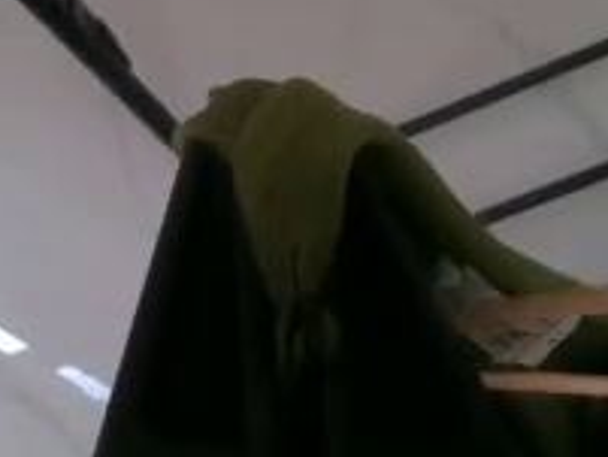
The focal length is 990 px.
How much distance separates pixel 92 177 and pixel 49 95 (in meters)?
0.16

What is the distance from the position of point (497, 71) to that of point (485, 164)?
0.12 metres

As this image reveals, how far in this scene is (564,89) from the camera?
1.20 m

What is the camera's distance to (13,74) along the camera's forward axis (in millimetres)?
1407

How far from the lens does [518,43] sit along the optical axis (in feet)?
4.06

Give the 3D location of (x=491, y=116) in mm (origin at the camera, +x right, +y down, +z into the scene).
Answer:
(223, -137, 1214)

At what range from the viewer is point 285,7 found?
4.380ft

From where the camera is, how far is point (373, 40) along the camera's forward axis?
1287 millimetres

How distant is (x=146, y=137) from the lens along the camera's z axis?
51.86 inches

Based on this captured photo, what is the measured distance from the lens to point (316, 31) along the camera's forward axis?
131.1 cm

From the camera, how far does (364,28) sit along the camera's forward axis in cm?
129.5

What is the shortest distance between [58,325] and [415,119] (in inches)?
20.60

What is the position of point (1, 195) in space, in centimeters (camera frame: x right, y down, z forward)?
(-42.5, -4.7, 134.6)

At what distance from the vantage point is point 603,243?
1.14m

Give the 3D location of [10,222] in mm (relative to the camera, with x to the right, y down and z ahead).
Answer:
(-406, -8, 1326)
